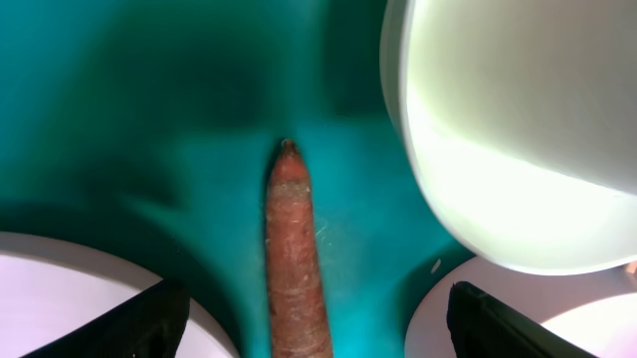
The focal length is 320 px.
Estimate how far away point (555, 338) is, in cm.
6.2
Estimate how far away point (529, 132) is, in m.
0.069
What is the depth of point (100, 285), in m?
0.107
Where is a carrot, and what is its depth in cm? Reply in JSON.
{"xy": [300, 329], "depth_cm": 11.9}
